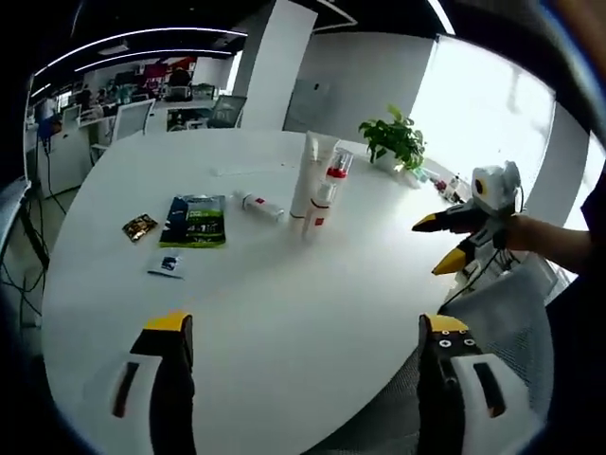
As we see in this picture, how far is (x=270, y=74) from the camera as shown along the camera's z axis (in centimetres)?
217.7

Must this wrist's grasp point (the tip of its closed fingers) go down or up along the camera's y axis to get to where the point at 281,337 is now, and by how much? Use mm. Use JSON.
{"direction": "down", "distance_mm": 83}

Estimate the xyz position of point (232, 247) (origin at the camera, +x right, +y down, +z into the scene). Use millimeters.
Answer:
(-121, 33, 307)

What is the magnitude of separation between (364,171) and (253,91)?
7.692 feet

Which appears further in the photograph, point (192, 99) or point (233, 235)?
point (192, 99)

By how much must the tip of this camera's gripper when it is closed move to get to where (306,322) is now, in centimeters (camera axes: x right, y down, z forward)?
(0.2, 7.3, 11.5)

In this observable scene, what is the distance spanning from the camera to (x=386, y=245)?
1.407 feet

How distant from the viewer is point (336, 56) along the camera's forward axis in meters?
2.415

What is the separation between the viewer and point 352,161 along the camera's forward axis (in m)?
0.960

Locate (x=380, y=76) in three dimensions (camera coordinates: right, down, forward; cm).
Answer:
(103.0, -212.2, 208.5)

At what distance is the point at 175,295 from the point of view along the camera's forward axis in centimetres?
21.1

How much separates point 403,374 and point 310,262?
0.235 metres

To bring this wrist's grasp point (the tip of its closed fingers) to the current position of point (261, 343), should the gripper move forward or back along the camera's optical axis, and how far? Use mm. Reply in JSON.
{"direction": "forward", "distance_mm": 77}

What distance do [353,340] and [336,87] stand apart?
341.3 cm

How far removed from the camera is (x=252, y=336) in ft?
0.675

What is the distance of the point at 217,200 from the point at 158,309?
0.866 ft

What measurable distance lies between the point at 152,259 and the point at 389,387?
0.379 meters

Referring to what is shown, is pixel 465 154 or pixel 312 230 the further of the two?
pixel 465 154

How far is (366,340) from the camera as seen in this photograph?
23.4 cm

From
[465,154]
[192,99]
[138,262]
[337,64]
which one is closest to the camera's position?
[138,262]

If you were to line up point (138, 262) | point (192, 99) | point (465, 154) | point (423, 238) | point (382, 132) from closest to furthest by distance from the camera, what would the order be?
1. point (138, 262)
2. point (423, 238)
3. point (382, 132)
4. point (465, 154)
5. point (192, 99)

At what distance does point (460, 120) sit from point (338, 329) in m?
2.571

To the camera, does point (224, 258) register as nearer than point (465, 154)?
Yes

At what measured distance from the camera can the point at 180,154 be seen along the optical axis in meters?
0.545

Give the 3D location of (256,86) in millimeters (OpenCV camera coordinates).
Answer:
(-704, -1944, 2212)

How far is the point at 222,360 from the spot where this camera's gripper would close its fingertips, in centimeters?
13.9

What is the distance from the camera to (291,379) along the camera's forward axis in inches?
6.83
